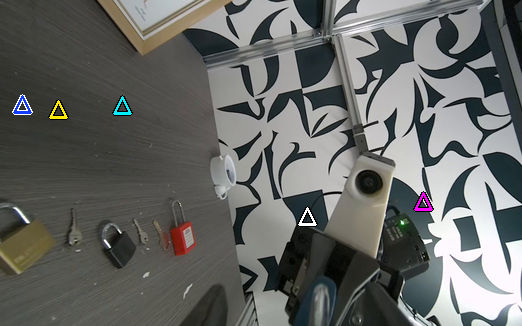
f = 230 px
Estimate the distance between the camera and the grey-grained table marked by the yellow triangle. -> 28.5 cm.
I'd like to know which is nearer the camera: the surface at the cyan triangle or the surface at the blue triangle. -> The surface at the blue triangle.
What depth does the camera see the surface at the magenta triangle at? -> 67.0 cm.
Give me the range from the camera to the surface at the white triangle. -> 74.5 cm.
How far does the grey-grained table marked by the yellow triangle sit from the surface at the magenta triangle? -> 84.0 cm.
